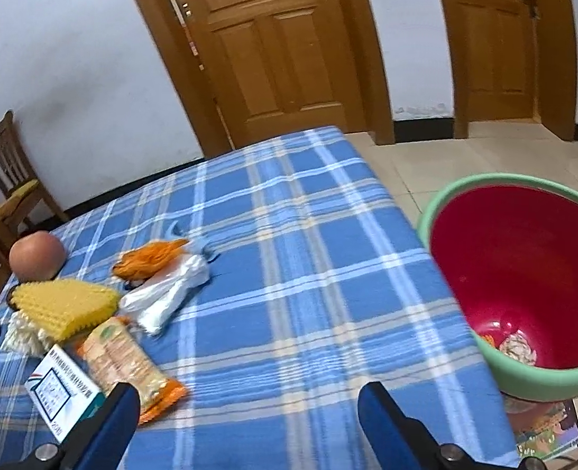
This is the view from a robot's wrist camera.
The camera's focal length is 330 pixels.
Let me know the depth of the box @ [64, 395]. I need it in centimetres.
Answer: 17cm.
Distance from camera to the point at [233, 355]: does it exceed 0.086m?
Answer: Yep.
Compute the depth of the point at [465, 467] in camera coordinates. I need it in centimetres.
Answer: 6cm.
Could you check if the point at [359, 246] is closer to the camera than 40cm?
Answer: Yep.
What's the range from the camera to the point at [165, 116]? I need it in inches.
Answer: 59in.
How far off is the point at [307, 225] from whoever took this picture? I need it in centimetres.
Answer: 28cm.
